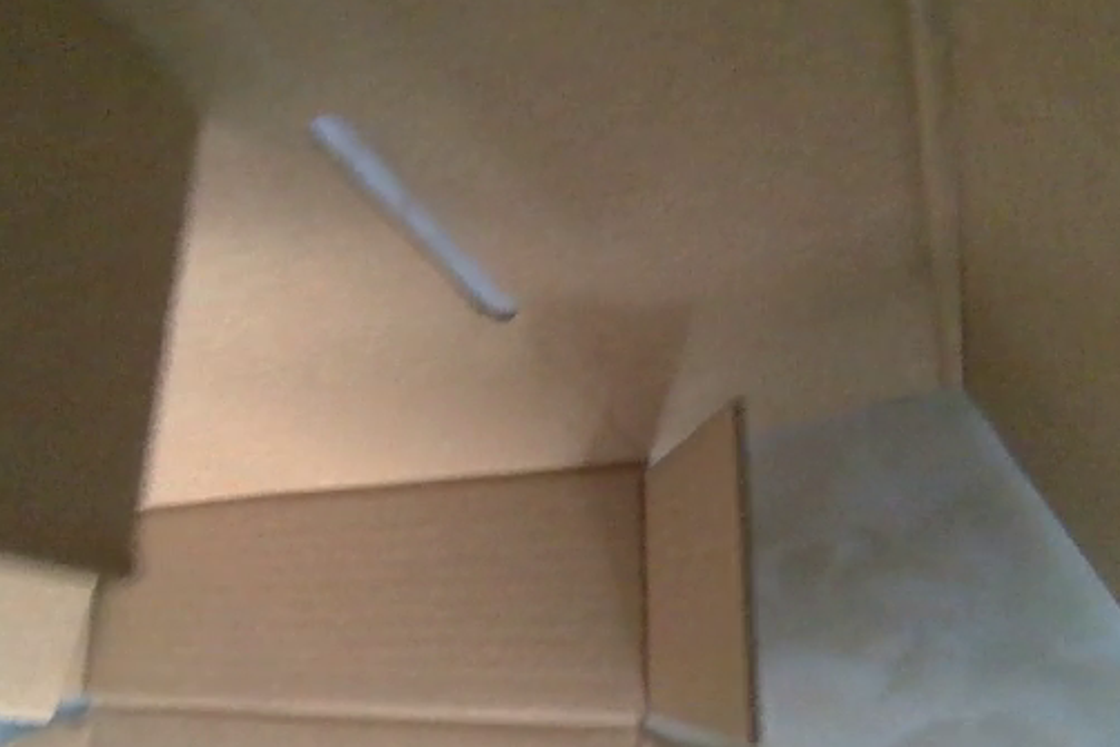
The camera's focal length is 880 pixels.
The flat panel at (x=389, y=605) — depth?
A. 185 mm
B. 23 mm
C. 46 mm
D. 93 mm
A
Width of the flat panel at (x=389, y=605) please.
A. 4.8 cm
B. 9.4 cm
A
